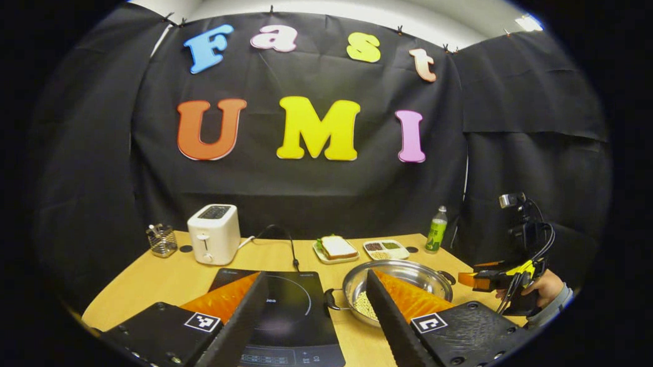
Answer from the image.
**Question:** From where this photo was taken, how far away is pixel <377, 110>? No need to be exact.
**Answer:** 36 in.

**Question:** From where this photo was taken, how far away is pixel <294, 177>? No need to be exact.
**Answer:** 34 in.

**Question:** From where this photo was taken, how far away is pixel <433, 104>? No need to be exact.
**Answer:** 38 in.

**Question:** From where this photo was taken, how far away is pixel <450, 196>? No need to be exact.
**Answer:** 41 in.

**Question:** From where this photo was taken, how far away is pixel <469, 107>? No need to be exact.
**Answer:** 37 in.

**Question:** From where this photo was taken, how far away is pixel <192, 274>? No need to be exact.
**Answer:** 17 in.

